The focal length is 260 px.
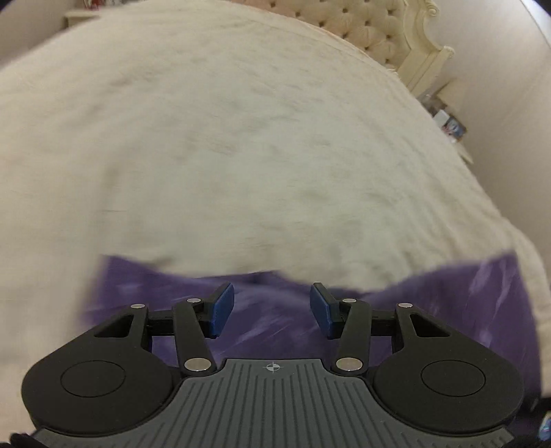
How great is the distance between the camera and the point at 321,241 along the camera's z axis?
297mm

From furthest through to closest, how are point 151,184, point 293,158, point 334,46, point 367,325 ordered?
point 334,46, point 293,158, point 151,184, point 367,325

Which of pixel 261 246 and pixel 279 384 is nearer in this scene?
pixel 279 384

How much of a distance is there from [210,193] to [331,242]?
0.495 ft

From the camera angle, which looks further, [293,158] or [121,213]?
[293,158]

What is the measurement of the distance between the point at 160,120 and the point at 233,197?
0.557 feet

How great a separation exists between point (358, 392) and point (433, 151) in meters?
0.83

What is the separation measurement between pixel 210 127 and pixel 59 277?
0.28m

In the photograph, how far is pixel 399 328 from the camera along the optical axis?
0.07m

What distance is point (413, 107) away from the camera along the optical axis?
2.988ft

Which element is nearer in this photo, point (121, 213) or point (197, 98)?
point (121, 213)

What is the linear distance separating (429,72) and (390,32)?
36.5 centimetres

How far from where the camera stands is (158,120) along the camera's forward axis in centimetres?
31.2

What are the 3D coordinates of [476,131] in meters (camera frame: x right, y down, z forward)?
(1.516, -0.751, 1.385)

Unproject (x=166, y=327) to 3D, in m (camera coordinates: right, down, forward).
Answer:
(-0.042, 0.037, 0.087)

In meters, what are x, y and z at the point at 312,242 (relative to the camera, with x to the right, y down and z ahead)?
(0.042, 0.013, 0.292)

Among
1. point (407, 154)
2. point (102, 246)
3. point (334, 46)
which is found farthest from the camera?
point (334, 46)

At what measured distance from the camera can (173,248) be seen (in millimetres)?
220

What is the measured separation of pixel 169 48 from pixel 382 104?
2.251 feet

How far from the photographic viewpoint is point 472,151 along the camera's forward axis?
4.820 feet

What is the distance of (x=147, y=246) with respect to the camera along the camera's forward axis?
0.21 meters

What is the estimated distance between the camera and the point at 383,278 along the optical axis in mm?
300

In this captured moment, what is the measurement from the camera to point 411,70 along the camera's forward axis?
121.6cm
